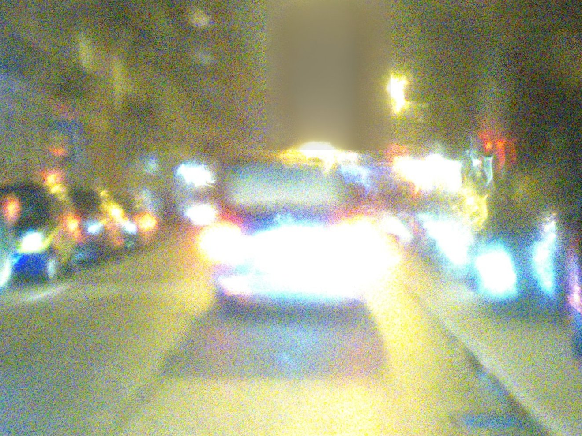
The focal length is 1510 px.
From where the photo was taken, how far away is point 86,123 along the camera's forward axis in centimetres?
4592

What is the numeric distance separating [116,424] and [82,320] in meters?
8.31

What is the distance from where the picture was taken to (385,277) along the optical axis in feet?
58.0

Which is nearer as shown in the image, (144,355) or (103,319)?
(144,355)

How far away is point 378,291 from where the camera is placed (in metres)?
17.8

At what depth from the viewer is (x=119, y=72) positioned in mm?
59720

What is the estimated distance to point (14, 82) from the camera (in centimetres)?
3975

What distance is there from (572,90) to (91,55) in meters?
19.7

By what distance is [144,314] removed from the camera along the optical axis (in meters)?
18.9

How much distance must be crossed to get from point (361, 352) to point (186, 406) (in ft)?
12.8

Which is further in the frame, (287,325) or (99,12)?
(99,12)

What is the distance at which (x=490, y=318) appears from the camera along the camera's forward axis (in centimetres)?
1831

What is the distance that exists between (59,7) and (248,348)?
112 feet

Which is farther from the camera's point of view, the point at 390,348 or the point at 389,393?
the point at 390,348

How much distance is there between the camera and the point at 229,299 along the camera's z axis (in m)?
17.7

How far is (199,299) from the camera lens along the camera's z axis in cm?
1782

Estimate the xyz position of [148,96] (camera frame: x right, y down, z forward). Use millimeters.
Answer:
(-6383, -5433, 68089)

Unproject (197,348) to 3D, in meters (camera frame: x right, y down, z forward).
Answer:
(-0.92, 1.28, 14.87)

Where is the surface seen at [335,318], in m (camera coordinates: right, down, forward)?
(0.53, 1.19, 18.00)

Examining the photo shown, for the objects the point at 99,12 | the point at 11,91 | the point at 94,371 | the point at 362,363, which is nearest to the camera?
the point at 94,371

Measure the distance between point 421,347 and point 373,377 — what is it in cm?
245

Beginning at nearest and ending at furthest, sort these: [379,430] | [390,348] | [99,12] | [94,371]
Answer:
[379,430], [94,371], [390,348], [99,12]

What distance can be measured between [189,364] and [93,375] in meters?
1.05
